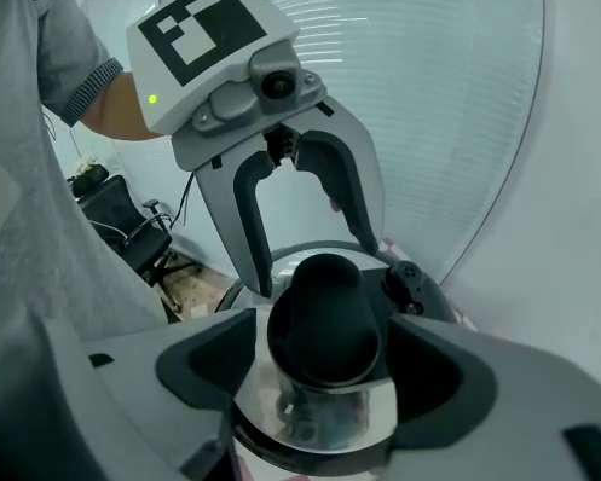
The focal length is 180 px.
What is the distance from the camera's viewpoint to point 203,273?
152.6 centimetres

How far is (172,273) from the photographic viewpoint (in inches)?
60.94

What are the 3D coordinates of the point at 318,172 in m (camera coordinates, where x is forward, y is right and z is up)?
(0.148, 0.015, 0.058)

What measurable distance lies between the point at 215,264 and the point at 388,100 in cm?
147.9

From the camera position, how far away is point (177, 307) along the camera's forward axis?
1.253 metres

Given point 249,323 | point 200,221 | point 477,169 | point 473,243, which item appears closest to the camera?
point 249,323

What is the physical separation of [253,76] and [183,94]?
4.7 cm

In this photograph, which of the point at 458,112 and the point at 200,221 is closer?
the point at 458,112

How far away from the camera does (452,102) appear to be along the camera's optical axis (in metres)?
0.241

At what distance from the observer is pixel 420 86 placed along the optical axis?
253 millimetres

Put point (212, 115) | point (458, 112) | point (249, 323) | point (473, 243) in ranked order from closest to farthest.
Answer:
point (249, 323), point (212, 115), point (458, 112), point (473, 243)

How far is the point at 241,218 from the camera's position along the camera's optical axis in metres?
0.121

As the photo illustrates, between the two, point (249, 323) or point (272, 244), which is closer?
point (249, 323)

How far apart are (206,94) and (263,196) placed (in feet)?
1.852

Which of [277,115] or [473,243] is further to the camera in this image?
[473,243]

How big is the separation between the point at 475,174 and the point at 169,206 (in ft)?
5.081

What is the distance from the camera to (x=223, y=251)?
1.148m

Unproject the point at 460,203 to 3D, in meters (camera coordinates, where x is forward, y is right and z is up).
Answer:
(0.374, 0.421, 0.093)

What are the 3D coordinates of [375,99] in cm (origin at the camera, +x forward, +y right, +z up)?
(31.3, 15.9, 30.8)

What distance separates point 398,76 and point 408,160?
193 millimetres

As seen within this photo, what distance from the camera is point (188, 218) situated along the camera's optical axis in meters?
1.077

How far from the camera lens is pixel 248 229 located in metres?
0.123

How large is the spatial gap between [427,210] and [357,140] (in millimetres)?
449
